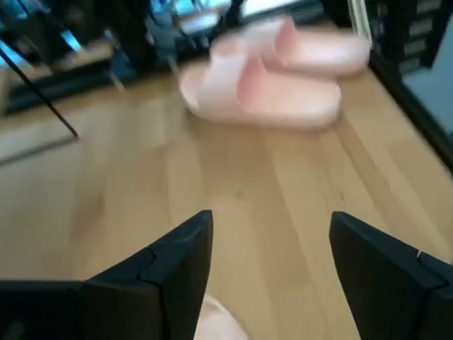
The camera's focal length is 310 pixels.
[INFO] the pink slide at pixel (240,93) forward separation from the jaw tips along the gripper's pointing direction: 33.9cm.
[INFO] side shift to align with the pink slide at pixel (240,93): 1.3cm to the left.
